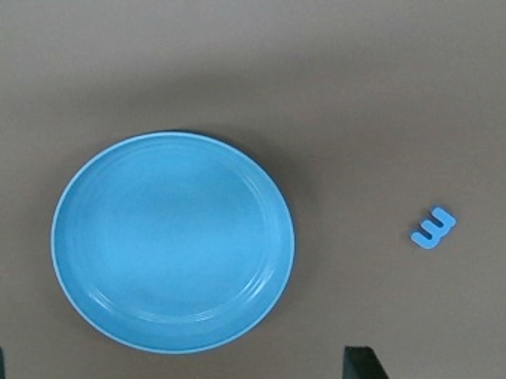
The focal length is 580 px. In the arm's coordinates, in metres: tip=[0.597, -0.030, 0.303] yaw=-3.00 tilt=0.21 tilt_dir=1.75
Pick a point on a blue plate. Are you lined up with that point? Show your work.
Blue plate: at (172, 228)
Spot straight below the gripper: (194, 106)
Offset right in the image ≈ -0.023 m
Offset up in the image ≈ -0.103 m
Image right, in the arm's axes = (cos(yaw), sin(yaw)) = (cos(-3.00), sin(-3.00)) = (-0.990, -0.141)
Image up, in the arm's axes = (-sin(yaw), cos(yaw)) = (0.141, -0.990)
Move = offset right × image right + offset up × image up = -0.023 × (-0.990, -0.141) + (-0.103) × (0.141, -0.990) = (0.008, 0.105) m
New position = tip + move = (0.597, -0.030) + (0.008, 0.105) = (0.605, 0.075) m
Distance to move = √(0.008² + 0.105²) = 0.105 m
Lined up (within 0.02 m)? 0.105 ≥ 0.02, so no
